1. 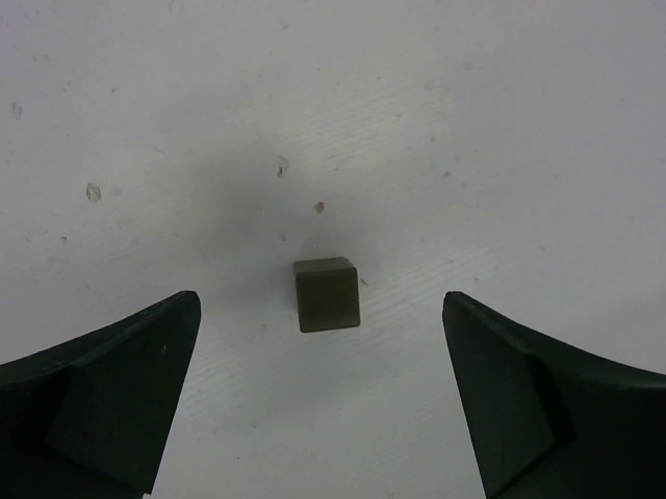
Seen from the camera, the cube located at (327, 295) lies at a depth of 18.9 cm.
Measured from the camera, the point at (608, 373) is 7.0 cm away.
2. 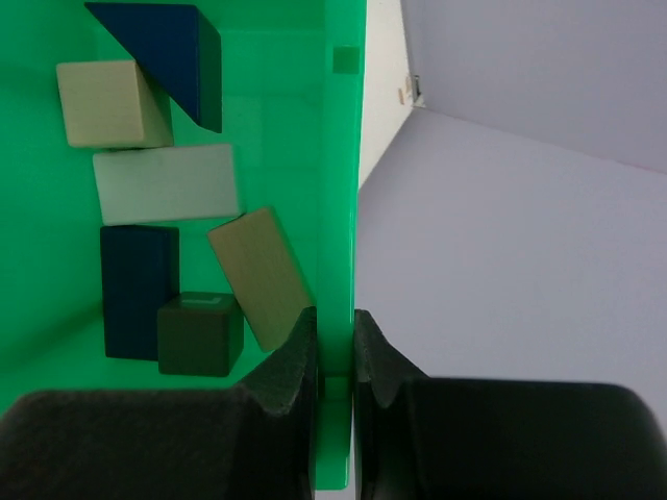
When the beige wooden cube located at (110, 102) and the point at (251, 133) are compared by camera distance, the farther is the point at (251, 133).
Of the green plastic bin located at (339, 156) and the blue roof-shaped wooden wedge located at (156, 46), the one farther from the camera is the blue roof-shaped wooden wedge.
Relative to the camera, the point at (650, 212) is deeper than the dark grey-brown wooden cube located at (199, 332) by 31.3 cm.
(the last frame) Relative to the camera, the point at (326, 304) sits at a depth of 10.9 cm.
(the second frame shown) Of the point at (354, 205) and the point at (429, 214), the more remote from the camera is the point at (429, 214).
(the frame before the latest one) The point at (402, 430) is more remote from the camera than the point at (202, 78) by 5.5 cm.
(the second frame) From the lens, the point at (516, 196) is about 56.4 cm away.
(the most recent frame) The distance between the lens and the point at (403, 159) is 65.2 cm.
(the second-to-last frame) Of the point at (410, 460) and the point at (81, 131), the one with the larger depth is the point at (410, 460).
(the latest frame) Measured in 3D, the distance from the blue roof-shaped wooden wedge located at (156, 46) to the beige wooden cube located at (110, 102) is 3.1 cm.
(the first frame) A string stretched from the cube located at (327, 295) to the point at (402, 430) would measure 11.4 cm.
